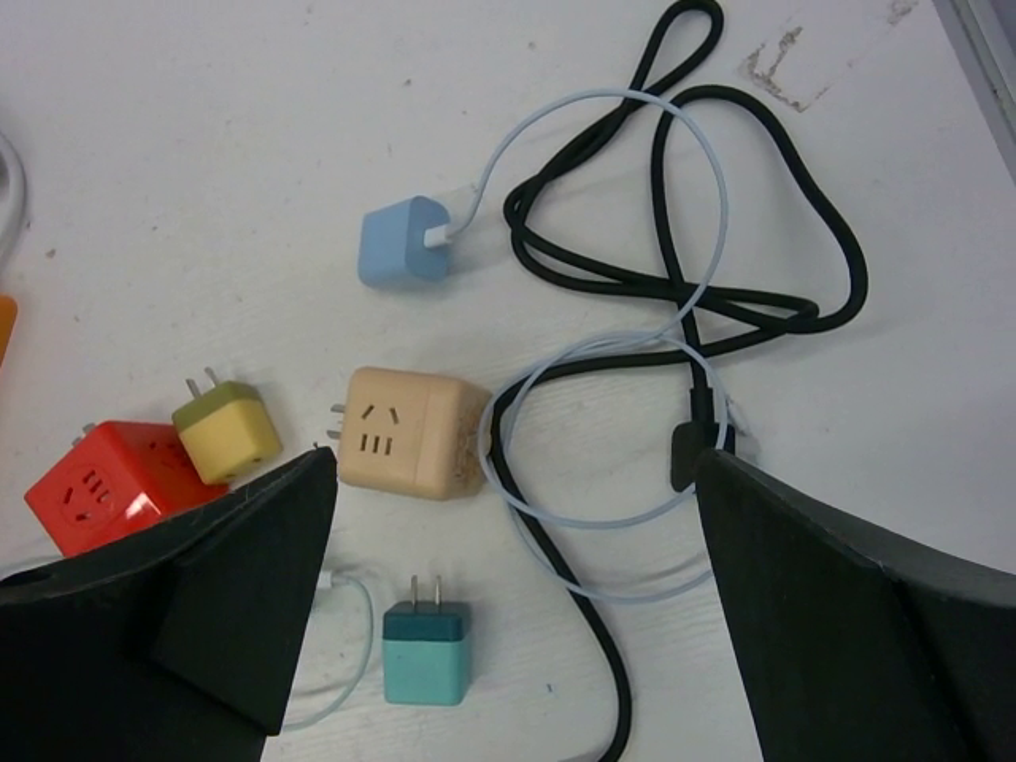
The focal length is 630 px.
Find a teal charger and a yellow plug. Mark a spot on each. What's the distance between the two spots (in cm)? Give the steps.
Teal charger: pixel (426, 653), depth: about 30.3 cm
Yellow plug: pixel (224, 432), depth: about 33.0 cm
Difference across the image: about 15.3 cm
Depth difference = 33.0 - 30.3 = 2.7 cm
Straight-line distance = sqrt(difference across the image^2 + depth difference^2) = sqrt(15.3^2 + 2.7^2) = 15.5 cm
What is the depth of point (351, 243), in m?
0.360
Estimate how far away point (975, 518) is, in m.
0.302
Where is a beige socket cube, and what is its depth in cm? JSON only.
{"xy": [413, 432], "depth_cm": 28.0}
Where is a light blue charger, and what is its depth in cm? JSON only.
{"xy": [400, 243], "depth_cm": 31.1}
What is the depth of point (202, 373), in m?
0.364
